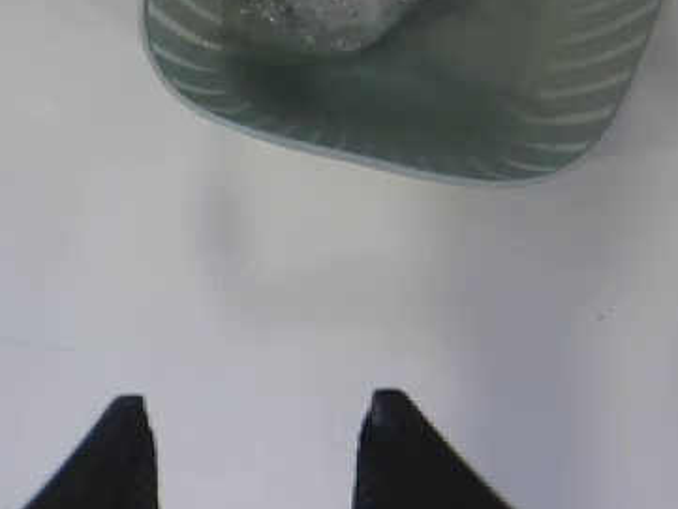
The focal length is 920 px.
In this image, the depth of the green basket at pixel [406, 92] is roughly 36 cm.
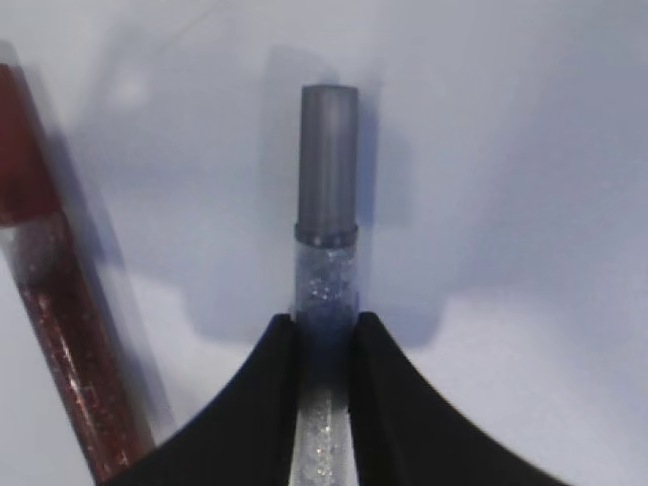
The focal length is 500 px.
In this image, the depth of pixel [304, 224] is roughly 11 cm.
